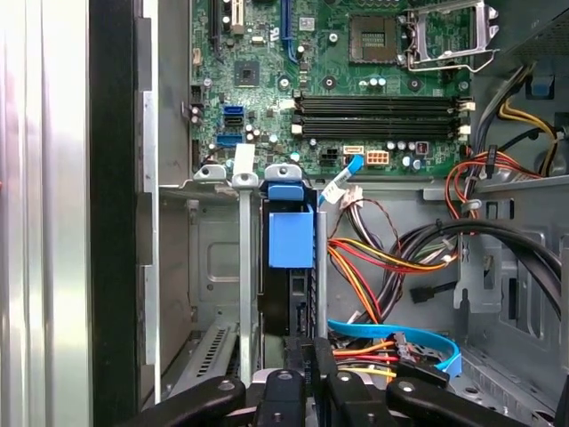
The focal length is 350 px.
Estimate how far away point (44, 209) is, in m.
0.323
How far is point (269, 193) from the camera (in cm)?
16.1
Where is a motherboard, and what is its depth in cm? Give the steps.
Position in the image: (307, 80)
Edge pixels: (191, 88), (469, 88)
Size in pixels = 469 − 191 = 278 px
True size ≈ 24.4 cm
Depth = focal length × true size ÷ size in pixels = 350 × 24.4 ÷ 278 = 30.7 cm
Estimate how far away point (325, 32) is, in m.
0.307
